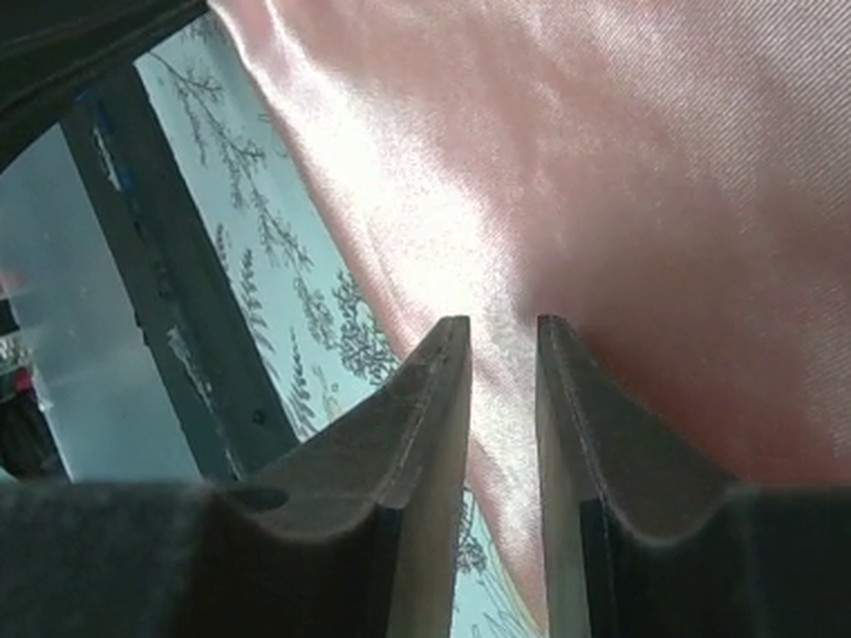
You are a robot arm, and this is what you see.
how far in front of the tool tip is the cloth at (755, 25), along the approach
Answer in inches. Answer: 0.3
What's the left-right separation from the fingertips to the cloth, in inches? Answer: 1.3 to the right
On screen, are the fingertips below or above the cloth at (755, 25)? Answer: below
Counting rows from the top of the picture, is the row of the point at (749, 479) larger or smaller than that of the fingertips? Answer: larger
